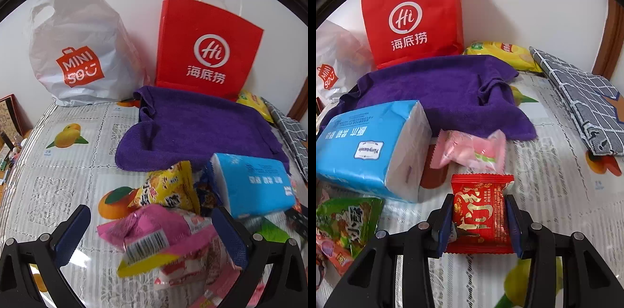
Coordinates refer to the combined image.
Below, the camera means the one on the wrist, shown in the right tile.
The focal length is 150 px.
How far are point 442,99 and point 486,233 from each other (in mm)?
192

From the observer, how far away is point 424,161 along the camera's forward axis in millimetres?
147

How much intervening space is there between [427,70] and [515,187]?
11.98 inches

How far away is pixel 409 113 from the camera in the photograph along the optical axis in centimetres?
11.3

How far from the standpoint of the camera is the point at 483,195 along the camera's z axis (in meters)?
0.102

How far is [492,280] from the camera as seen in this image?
82 mm

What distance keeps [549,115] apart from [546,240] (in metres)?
0.183

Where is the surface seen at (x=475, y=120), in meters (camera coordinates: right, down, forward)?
(0.006, -0.035, 0.151)

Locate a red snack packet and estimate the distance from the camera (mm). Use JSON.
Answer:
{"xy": [481, 213], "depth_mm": 94}

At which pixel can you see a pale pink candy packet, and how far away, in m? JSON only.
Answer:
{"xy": [470, 149], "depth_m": 0.129}

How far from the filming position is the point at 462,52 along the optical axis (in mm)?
278

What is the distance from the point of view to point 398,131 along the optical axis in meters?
0.100

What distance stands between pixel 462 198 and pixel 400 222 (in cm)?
6.9

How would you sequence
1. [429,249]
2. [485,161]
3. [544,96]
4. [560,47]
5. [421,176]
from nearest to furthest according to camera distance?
[429,249] < [485,161] < [421,176] < [544,96] < [560,47]

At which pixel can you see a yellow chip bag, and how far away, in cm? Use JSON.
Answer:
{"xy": [508, 52], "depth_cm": 27.5}

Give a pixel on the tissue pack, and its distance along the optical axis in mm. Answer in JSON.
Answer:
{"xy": [368, 147], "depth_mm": 92}

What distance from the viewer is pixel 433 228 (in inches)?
2.81

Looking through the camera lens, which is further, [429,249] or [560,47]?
[560,47]

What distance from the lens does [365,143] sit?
0.306 feet

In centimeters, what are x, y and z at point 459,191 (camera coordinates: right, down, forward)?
(-0.8, 2.8, 10.6)

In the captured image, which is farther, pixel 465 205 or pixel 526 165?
pixel 526 165

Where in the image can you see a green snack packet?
(344, 220)

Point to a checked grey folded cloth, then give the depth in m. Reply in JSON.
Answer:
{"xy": [593, 104], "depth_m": 0.183}
